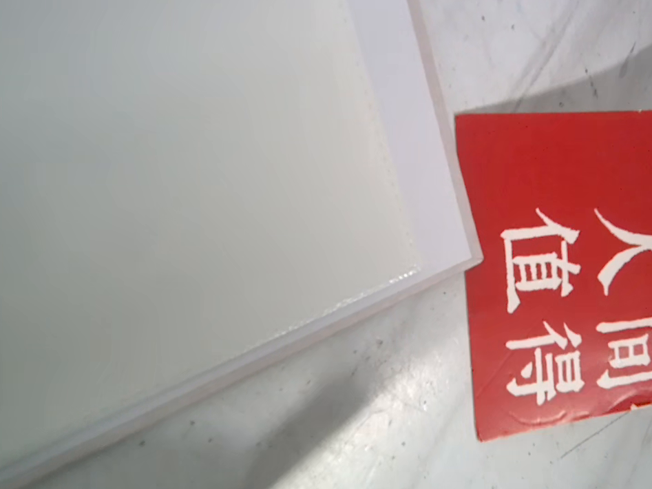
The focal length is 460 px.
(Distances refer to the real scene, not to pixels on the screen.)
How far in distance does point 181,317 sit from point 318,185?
0.038 metres

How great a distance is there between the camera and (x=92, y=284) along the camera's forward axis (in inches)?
3.76

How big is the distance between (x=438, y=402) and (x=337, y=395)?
0.032 meters

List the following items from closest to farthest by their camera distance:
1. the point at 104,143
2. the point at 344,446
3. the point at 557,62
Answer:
1. the point at 104,143
2. the point at 344,446
3. the point at 557,62

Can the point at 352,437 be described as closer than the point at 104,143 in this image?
No

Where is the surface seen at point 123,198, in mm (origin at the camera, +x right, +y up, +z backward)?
(-35, 8, -96)

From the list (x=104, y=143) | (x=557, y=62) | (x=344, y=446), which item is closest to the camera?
(x=104, y=143)

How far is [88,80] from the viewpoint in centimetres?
9.4

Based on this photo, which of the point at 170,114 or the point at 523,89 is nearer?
the point at 170,114

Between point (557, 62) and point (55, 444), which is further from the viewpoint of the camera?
point (557, 62)

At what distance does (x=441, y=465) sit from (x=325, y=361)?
0.164 ft

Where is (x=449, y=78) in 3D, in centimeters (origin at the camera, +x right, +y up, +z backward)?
(3.4, 4.2, -12.3)

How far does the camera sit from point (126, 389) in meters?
0.100

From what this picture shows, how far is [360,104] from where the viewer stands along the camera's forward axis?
113mm

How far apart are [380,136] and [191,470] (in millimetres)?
82

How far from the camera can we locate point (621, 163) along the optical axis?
0.128m

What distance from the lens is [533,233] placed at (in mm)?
130

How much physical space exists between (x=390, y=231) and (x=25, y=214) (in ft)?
0.229

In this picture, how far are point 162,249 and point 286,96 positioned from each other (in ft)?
0.128

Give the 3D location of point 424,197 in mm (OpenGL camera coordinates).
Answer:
(27, 12, -121)

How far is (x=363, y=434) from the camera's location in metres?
0.120

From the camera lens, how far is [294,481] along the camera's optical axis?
4.49 inches

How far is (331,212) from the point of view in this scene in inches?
4.40
